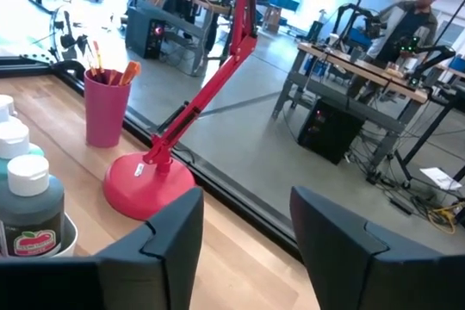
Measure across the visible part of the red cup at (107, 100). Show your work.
Physical size ~ 13.9 cm
Opposite edges: (107, 70), (107, 146)
Size in pixels = 146 - 70 = 76 px
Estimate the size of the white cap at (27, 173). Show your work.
Physical size ~ 3.3 cm
Opposite edges: (27, 154), (27, 195)
Size in pixels = 195 - 154 = 41 px
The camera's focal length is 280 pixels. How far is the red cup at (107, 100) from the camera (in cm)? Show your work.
Distance from the camera = focal length * physical size / size in pixels = 280 * 13.9 / 76 = 51.2 cm
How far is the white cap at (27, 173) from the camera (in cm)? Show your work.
Distance from the camera = focal length * physical size / size in pixels = 280 * 3.3 / 41 = 22.5 cm
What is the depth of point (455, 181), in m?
2.661
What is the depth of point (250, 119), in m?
2.903
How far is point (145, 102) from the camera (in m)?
2.589
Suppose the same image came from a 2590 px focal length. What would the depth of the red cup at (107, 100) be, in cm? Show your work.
Distance from the camera = focal length * physical size / size in pixels = 2590 * 13.9 / 76 = 473.7 cm
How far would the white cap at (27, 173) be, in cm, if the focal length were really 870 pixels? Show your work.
Distance from the camera = focal length * physical size / size in pixels = 870 * 3.3 / 41 = 70.0 cm
